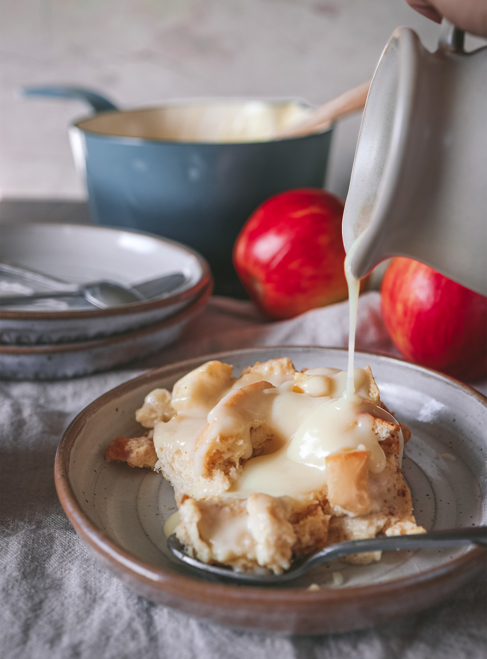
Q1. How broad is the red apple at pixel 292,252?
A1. 8.0 cm.

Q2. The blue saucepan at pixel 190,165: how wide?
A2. 16.4 cm.

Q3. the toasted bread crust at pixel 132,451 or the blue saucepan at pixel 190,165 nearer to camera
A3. The toasted bread crust.

